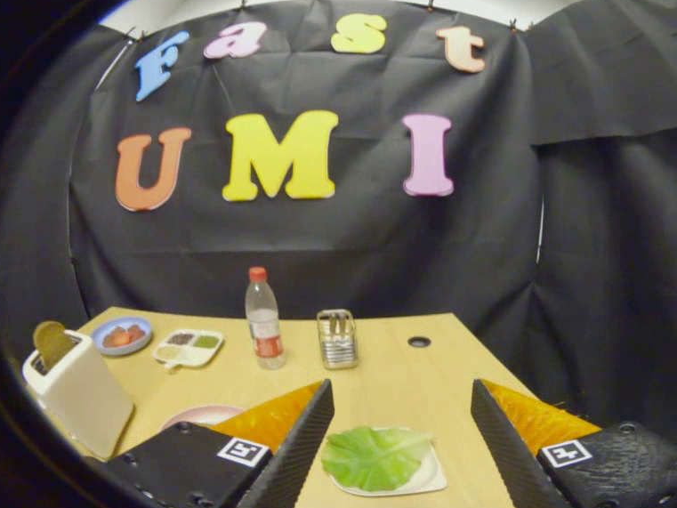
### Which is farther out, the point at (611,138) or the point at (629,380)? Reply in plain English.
The point at (611,138) is further.

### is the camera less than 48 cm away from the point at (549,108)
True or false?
False.

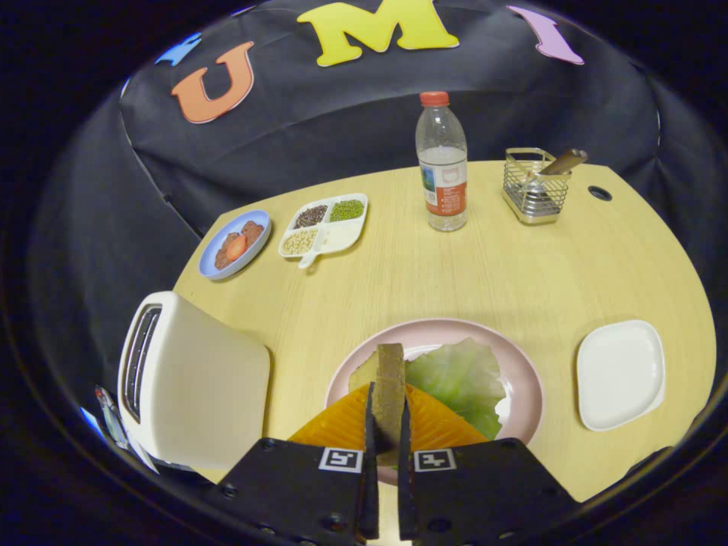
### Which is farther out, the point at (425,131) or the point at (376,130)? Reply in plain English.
The point at (376,130) is further.

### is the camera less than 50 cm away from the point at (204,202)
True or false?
False.

